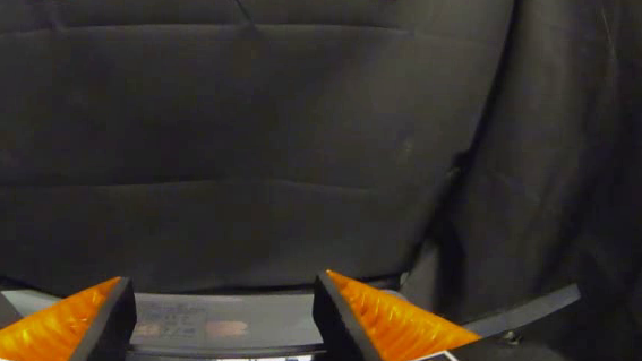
What's the z-distance of the surface at (140, 185) from the camera? In mm, please. A rough figure will do.
Answer:
599
Of the surface at (164, 140) and the surface at (204, 3), which is a longer way from the camera?
Answer:
surface at (164, 140)
For this image, determine the depth of the surface at (25, 340). In mm, please. A rough figure will do.
Answer:
79
What depth would a depth sensor at the camera report for the black cloth wall at (215, 122)? In mm, please. A rough figure will do.
Answer:
568
the depth at the surface at (241, 205)? In mm, please. A rough figure will do.
Answer:
683
Determine whether the surface at (463, 89) is positioned farther from the camera than the surface at (376, 278). Reply YES or NO.
Answer:
NO
In the actual world, the black cloth wall at (215, 122) is how far from the surface at (241, 205)? In mm, please. A rough figure will do.
Answer:
198
